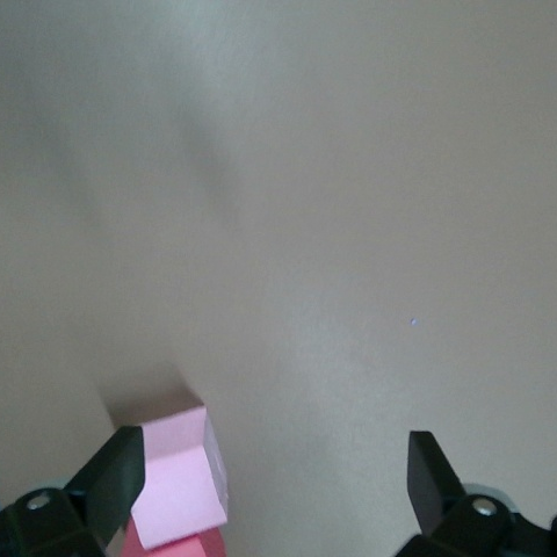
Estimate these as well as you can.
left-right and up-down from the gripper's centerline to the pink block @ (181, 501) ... left by 0.072 metres; down by 0.094 metres
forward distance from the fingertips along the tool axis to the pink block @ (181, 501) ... 0.124 metres
